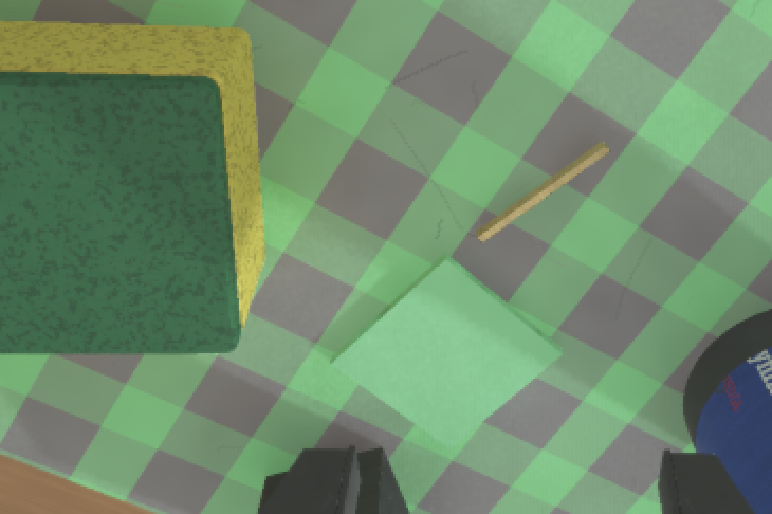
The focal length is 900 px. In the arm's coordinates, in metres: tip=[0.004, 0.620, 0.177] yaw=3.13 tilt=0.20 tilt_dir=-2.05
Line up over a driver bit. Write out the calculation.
Driver bit: pixel (542, 191)
Spot straight below the gripper: (475, 170)
Gap right in the picture ~ 0.016 m
Gap up in the picture ~ -0.005 m
Picture right, in the arm's axes = (cos(yaw), sin(yaw)) = (cos(3.13), sin(3.13)) = (-1.000, 0.012)
Picture up, in the arm's axes = (-sin(yaw), cos(yaw)) = (-0.012, -1.000)
Move = gap right * picture right + gap up * picture up = 0.016 * (-1.000, 0.012) + (-0.005) * (-0.012, -1.000) = (-0.016, 0.005) m
Target = tip + move = (0.004, 0.620) + (-0.016, 0.005) = (-0.012, 0.625) m
Distance to move = sqrt((-0.016)**2 + 0.005**2) = 0.017 m
Lined up before moving (within 0.02 m)? 0.017 < 0.02, so yes
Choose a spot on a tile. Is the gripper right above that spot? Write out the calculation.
Tile: pixel (447, 352)
Spot straight below the gripper: (475, 170)
Gap right in the picture ~ -0.008 m
Gap up in the picture ~ -0.054 m
Picture right, in the arm's axes = (cos(yaw), sin(yaw)) = (cos(3.13), sin(3.13)) = (-1.000, 0.012)
Picture up, in the arm's axes = (-sin(yaw), cos(yaw)) = (-0.012, -1.000)
Move = gap right * picture right + gap up * picture up = -0.008 * (-1.000, 0.012) + (-0.054) * (-0.012, -1.000) = (0.009, 0.054) m
Target = tip + move = (0.004, 0.620) + (0.009, 0.054) = (0.013, 0.674) m
Distance to move = sqrt(0.009**2 + 0.054**2) = 0.055 m
Lined up (within 0.02 m)? 0.055 >= 0.02, so no
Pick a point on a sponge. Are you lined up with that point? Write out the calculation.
Sponge: pixel (41, 187)
Spot straight below the gripper: (475, 170)
Gap right in the picture ~ -0.088 m
Gap up in the picture ~ 0.017 m
Picture right, in the arm's axes = (cos(yaw), sin(yaw)) = (cos(3.13), sin(3.13)) = (-1.000, 0.012)
Picture up, in the arm's axes = (-sin(yaw), cos(yaw)) = (-0.012, -1.000)
Move = gap right * picture right + gap up * picture up = -0.088 * (-1.000, 0.012) + 0.017 * (-0.012, -1.000) = (0.088, -0.018) m
Target = tip + move = (0.004, 0.620) + (0.088, -0.018) = (0.092, 0.602) m
Distance to move = sqrt(0.088**2 + (-0.018)**2) = 0.090 m
Lined up (within 0.02 m)? 0.090 >= 0.02, so no
